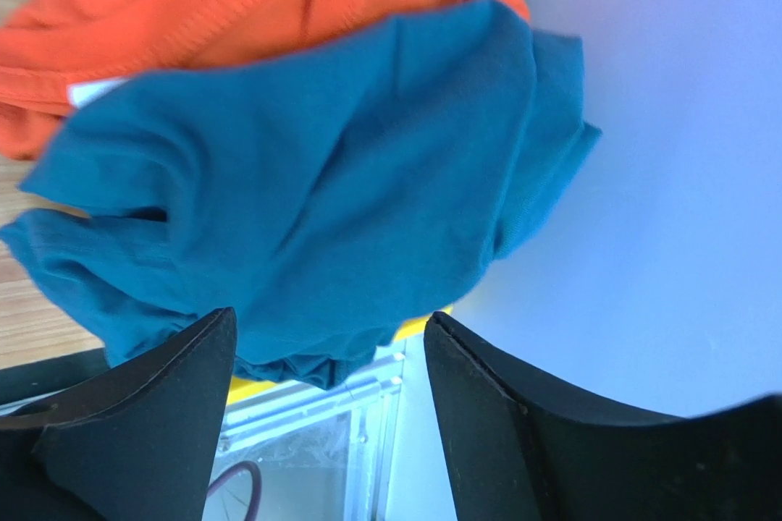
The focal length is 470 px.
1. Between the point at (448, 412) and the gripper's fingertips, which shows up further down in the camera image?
the point at (448, 412)
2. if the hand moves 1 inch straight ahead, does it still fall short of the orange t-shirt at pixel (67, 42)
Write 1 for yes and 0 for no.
1
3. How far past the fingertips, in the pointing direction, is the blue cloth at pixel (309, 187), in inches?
approximately 2.3 inches
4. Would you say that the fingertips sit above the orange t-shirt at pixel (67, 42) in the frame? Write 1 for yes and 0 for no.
0
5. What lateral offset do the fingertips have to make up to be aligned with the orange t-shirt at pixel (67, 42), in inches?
left by 3.7 inches
